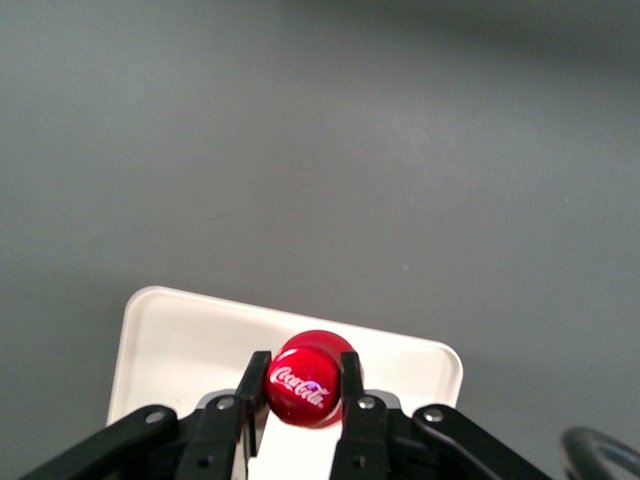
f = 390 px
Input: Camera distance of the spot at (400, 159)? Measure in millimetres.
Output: The depth is 424 millimetres.
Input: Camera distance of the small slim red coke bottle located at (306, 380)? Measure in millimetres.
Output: The depth is 137 millimetres.
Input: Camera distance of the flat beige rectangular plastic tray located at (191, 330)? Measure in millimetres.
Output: The depth is 428 millimetres.
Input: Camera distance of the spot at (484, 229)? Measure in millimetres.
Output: The depth is 433 millimetres.
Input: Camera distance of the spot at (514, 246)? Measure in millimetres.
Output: The depth is 436 millimetres.
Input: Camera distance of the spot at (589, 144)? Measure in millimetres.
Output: The depth is 430 millimetres.
